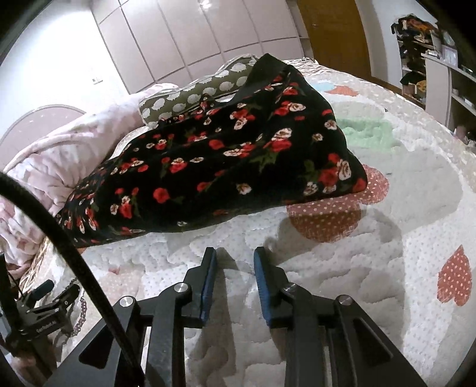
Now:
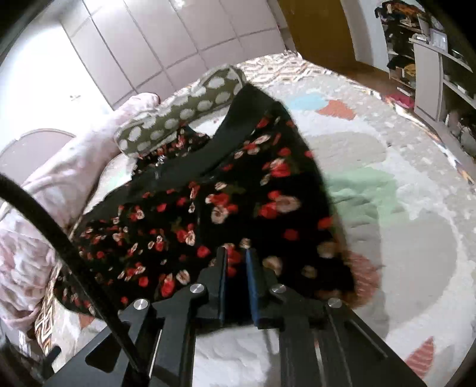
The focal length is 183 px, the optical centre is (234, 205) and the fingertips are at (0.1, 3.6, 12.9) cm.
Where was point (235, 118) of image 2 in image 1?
[254, 78]
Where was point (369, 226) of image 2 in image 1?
[371, 150]
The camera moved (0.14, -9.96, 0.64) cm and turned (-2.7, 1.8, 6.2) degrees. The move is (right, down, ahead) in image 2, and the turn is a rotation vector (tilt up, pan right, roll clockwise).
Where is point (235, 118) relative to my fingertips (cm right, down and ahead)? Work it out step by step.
Match in image 1: (254, 78)
Lens distortion: too large to triangulate
Depth by eye ≈ 22.3 cm
Right of the camera ≈ 0.1 cm
Down from the camera ≈ -11.4 cm
From the fingertips = (right, down, depth) − fingertips = (0.1, -11.4, 22.3) − (0.1, 3.6, 12.9) = (0.0, -15.0, 9.4) cm
Between the fingers? no
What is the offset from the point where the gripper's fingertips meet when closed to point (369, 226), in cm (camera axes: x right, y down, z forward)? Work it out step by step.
Match in image 1: (371, 150)
Lens distortion: too large to triangulate
Depth by eye ≈ 13.9 cm
Right of the camera ≈ 12.7 cm
Down from the camera ≈ 2.0 cm
From the fingertips = (right, down, depth) − fingertips = (12.7, 2.0, 13.9) − (0.1, 3.6, 12.9) = (12.6, -1.6, 1.0) cm
Between the fingers? no
